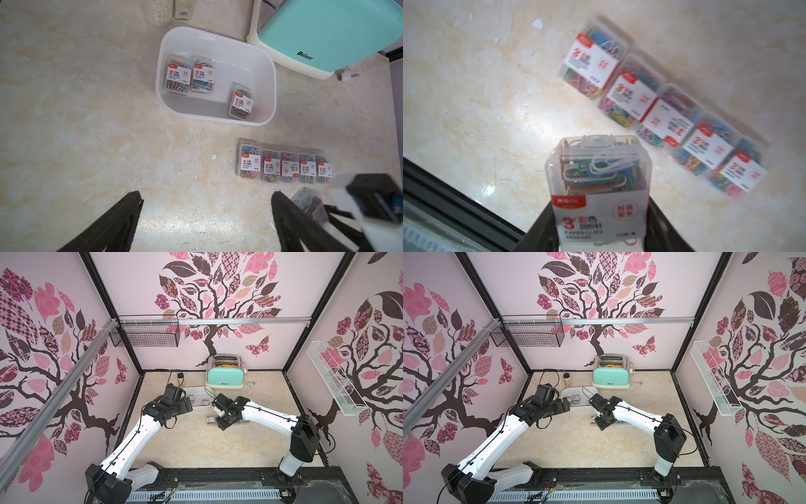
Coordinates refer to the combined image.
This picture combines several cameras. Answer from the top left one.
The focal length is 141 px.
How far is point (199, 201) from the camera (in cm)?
29.2
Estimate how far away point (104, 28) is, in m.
0.292
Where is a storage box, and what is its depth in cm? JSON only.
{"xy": [273, 87], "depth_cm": 30.1}
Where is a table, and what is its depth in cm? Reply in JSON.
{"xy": [87, 108], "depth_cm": 26.5}
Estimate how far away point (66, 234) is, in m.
0.234
